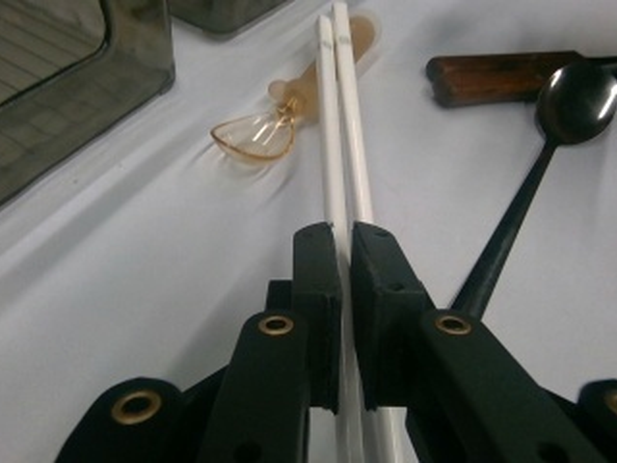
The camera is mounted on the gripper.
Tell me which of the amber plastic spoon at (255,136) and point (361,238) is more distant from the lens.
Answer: the amber plastic spoon at (255,136)
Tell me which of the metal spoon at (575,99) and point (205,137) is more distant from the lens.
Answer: the metal spoon at (575,99)
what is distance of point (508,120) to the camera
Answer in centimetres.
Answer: around 20.5 centimetres
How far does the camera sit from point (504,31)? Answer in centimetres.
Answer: around 25.9 centimetres
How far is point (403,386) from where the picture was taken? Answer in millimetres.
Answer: around 79 millimetres
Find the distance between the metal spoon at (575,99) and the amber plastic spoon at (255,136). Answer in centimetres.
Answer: around 15.1 centimetres
